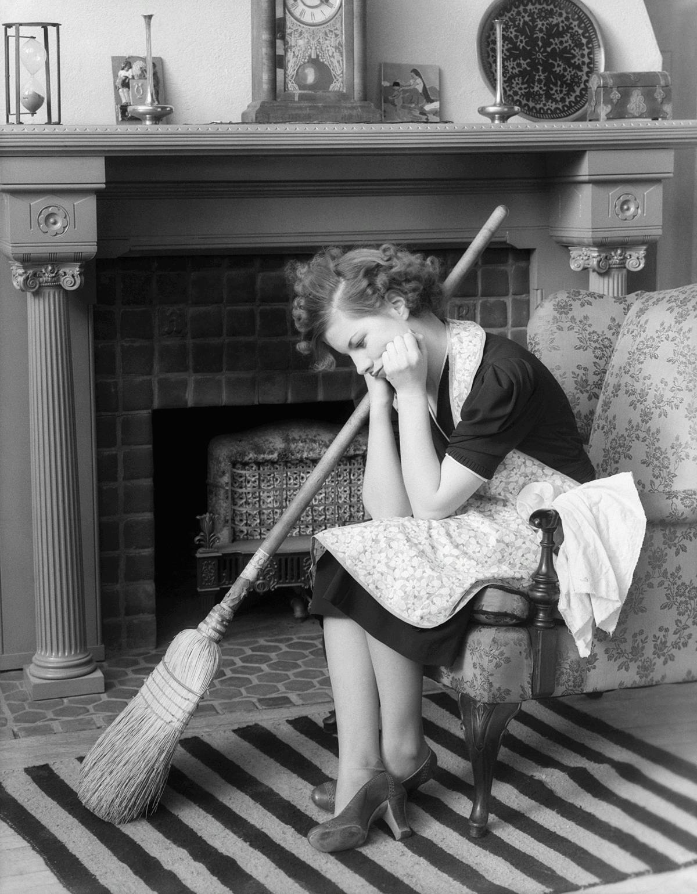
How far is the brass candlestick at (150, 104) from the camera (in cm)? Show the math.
Endpoints: (143, 15), (165, 117)
Real size ≈ 22.7 cm
Apparent size = √((165 − 143)² + (117 − 15)²) = 104 px
Focal length ≈ 1160 px
Depth = focal length × real size / apparent size = 1160 × 22.7 / 104 = 253.2 cm
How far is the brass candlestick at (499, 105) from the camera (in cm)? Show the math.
Endpoints: (493, 21), (513, 116)
Real size ≈ 23.0 cm
Apparent size = √((513 − 493)² + (116 − 21)²) = 97 px
Depth = focal length × real size / apparent size = 1160 × 23.0 / 97 = 275.1 cm
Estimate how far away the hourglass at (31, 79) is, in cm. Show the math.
Endpoints: (33, 22), (33, 122)
Real size ≈ 21.4 cm
Apparent size = 122 − 22 = 100 px
Depth = focal length × real size / apparent size = 1160 × 21.4 / 100 = 248.2 cm
